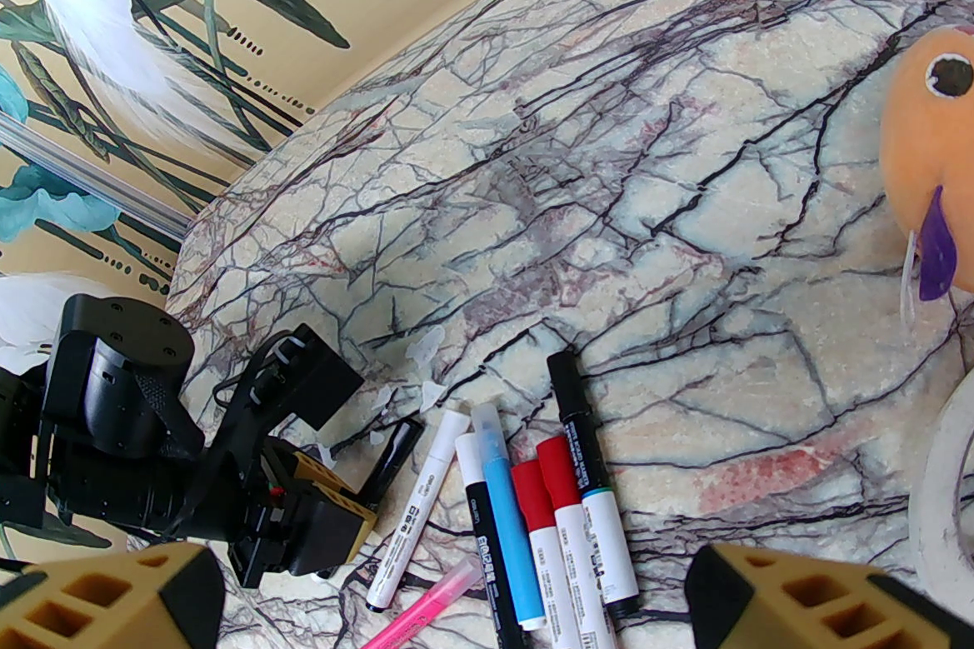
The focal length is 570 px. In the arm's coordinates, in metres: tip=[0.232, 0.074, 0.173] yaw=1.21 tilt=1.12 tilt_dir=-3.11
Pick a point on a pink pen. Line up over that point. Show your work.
Pink pen: pixel (466, 572)
Spot straight below the gripper: (716, 526)
Gap right in the image ≈ -0.137 m
Gap up in the image ≈ -0.013 m
Image right, in the arm's axes = (cos(yaw), sin(yaw)) = (cos(1.21), sin(1.21)) = (0.353, 0.936)
Image up, in the arm's axes = (-sin(yaw), cos(yaw)) = (-0.936, 0.353)
Move = gap right · image right + gap up · image up = -0.137 · (0.353, 0.936) + (-0.013) · (-0.936, 0.353) = (-0.036, -0.133) m
Goal = tip + move = (0.232, 0.074) + (-0.036, -0.133) = (0.196, -0.059) m
Distance to move = √((-0.036)² + (-0.133)²) = 0.138 m
Lined up before moving (within 0.02 m)? 0.138 ≥ 0.02, so no
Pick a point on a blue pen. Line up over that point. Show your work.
Blue pen: pixel (484, 416)
Spot straight below the gripper: (716, 526)
Gap right in the image ≈ -0.123 m
Gap up in the image ≈ 0.077 m
Image right, in the arm's axes = (cos(yaw), sin(yaw)) = (cos(1.21), sin(1.21)) = (0.353, 0.936)
Image up, in the arm's axes = (-sin(yaw), cos(yaw)) = (-0.936, 0.353)
Move = gap right · image right + gap up · image up = -0.123 · (0.353, 0.936) + 0.077 · (-0.936, 0.353) = (-0.115, -0.088) m
Goal = tip + move = (0.232, 0.074) + (-0.115, -0.088) = (0.117, -0.014) m
Distance to move = √((-0.115)² + (-0.088)²) = 0.145 m
Lined up before moving (within 0.02 m)? 0.145 ≥ 0.02, so no
